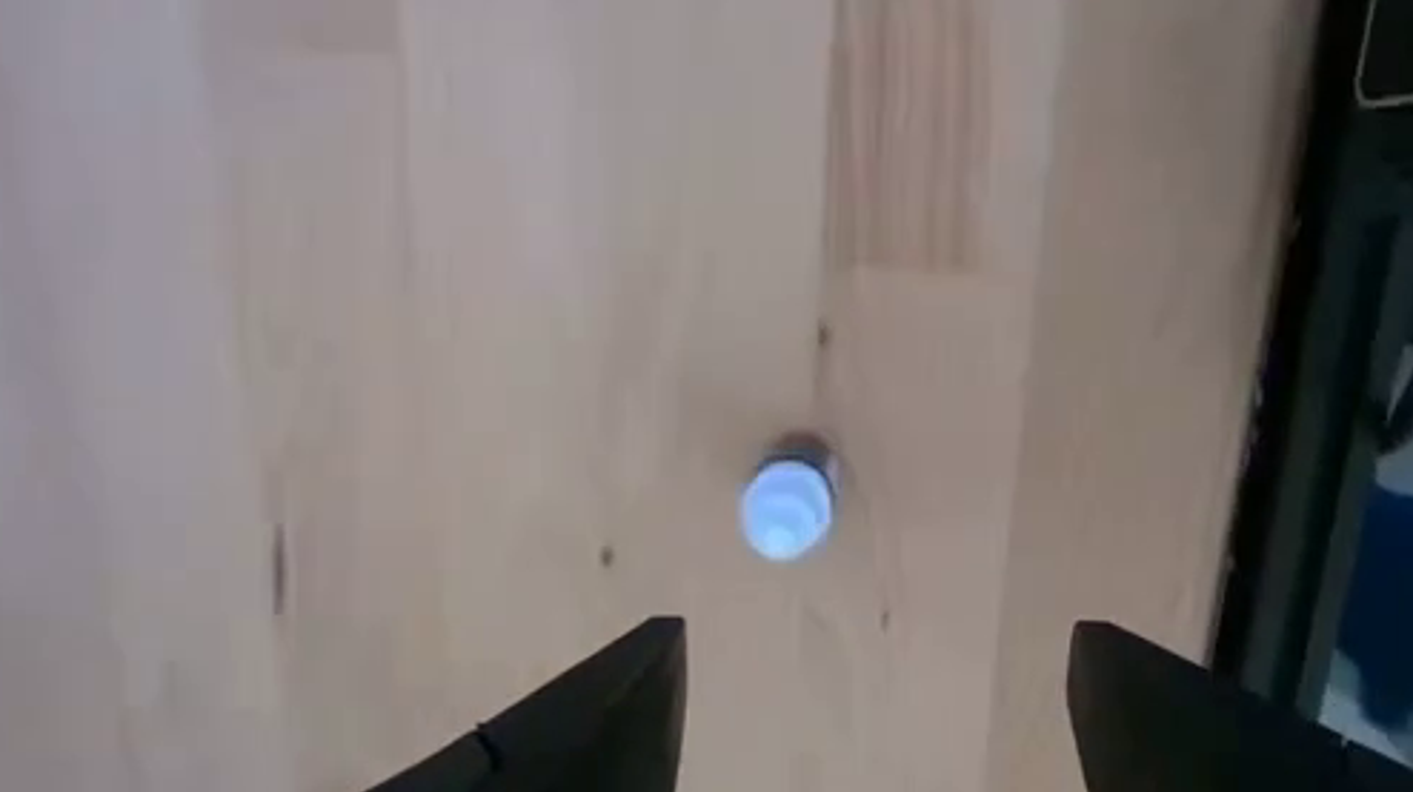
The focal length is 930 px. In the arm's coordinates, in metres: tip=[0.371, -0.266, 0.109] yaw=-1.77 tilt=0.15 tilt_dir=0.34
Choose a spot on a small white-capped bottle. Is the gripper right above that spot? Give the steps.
Small white-capped bottle: pixel (782, 510)
Going straight down, the gripper lands at: (872, 479)
Offset right in the picture ≈ -0.017 m
Offset up in the picture ≈ 0.001 m
Picture right, in the arm's axes = (cos(yaw), sin(yaw)) = (cos(-1.77), sin(-1.77)) = (-0.198, -0.980)
Picture up, in the arm's axes = (-sin(yaw), cos(yaw)) = (0.980, -0.198)
Move = offset right × picture right + offset up × picture up = -0.017 × (-0.198, -0.980) + 0.001 × (0.980, -0.198) = (0.004, 0.016) m
Goal = tip + move = (0.371, -0.266) + (0.004, 0.016) = (0.375, -0.250) m
Length of the move = √(0.004² + 0.016²) = 0.016 m
Lined up (within 0.02 m)? 0.016 < 0.02, so yes
